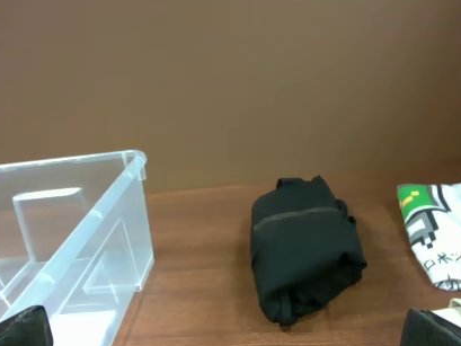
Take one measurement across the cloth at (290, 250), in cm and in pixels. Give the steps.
Actual size: about 10.5 cm
Opposite edges: (251, 261), (356, 232)
Apparent size = sqrt((356 - 251)^2 + (261 - 232)^2) = 109 px
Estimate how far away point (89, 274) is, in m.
0.300
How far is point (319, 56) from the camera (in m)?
0.539
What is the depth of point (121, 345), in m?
0.337
